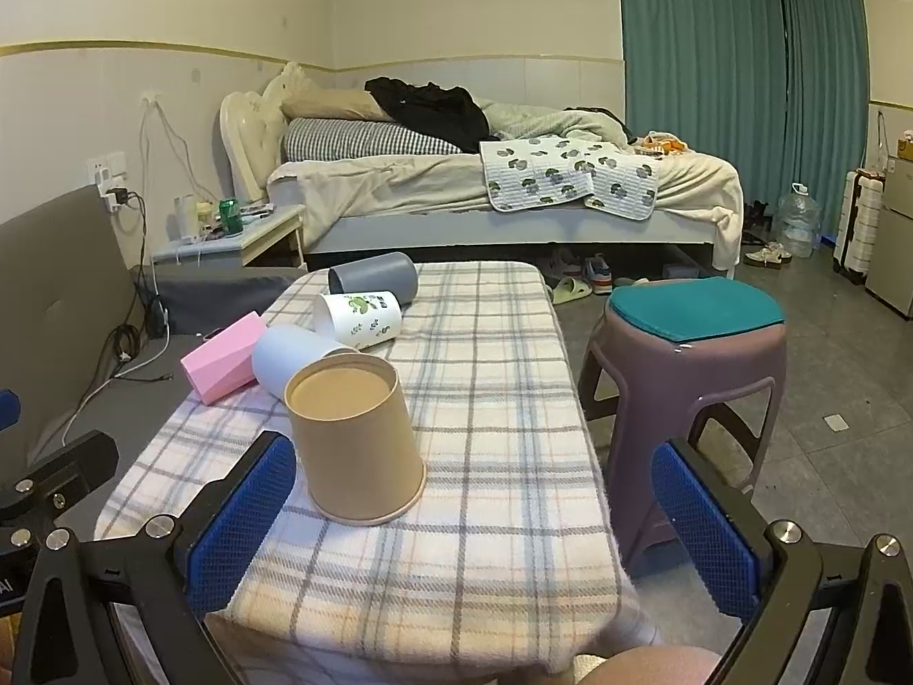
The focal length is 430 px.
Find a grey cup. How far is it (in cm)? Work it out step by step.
Pixel: (392, 271)
Edge pixels: (333, 267), (417, 282)
Apparent span = √((417 - 333)² + (282 - 267)²) = 85 px
Actual span ≈ 10.7 cm
Depth = focal length · actual span / apparent span = 430 · 10.7 / 85 = 54.1 cm
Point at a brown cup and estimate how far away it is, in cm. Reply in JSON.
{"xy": [362, 462], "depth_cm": 23.3}
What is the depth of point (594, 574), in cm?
20.9
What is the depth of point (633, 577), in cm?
64.8
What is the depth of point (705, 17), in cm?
233.7
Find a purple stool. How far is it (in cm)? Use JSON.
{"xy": [674, 387], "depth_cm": 53.5}
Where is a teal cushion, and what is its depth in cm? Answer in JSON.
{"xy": [716, 306], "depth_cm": 60.8}
